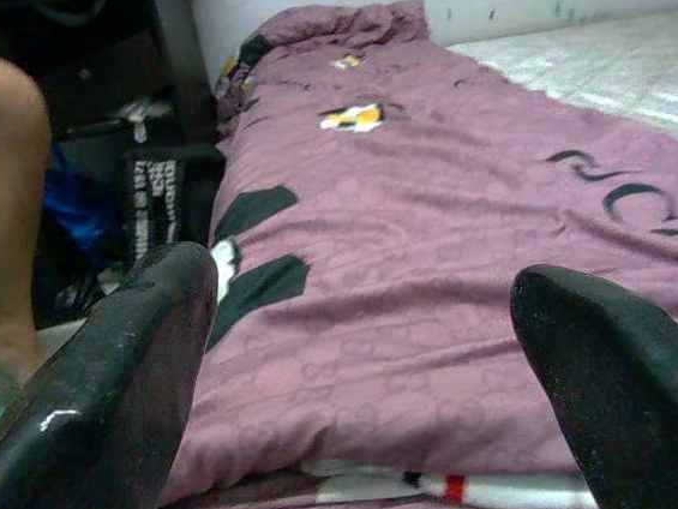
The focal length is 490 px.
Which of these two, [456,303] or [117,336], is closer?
[117,336]

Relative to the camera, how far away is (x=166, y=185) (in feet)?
3.221

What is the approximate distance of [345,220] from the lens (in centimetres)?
37.3

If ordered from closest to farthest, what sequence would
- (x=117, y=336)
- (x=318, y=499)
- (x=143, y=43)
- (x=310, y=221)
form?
(x=117, y=336), (x=318, y=499), (x=310, y=221), (x=143, y=43)

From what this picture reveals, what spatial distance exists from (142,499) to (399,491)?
135 mm

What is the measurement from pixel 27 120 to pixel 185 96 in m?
0.479

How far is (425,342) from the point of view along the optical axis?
0.232 metres

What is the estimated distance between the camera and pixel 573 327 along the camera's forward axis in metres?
0.080

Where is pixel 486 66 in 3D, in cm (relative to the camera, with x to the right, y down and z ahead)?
(25.6, -32.7, 84.1)

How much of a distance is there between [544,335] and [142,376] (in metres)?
0.069

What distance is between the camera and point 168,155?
0.989 meters

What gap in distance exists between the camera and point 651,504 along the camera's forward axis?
0.065 m

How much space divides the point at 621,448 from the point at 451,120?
0.556 meters

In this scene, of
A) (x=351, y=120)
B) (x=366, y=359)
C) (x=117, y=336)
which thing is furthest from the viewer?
(x=351, y=120)

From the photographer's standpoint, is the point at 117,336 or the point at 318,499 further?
the point at 318,499

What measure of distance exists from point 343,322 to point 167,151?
847mm

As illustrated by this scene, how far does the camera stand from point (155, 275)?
0.078 meters

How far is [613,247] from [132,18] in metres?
0.941

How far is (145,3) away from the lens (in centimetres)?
90.6

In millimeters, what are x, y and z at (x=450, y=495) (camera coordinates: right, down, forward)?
(40, 88, 178)

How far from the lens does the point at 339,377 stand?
0.210 meters

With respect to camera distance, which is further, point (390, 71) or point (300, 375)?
point (390, 71)

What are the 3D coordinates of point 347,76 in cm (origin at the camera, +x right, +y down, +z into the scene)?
(1.5, -34.7, 94.1)
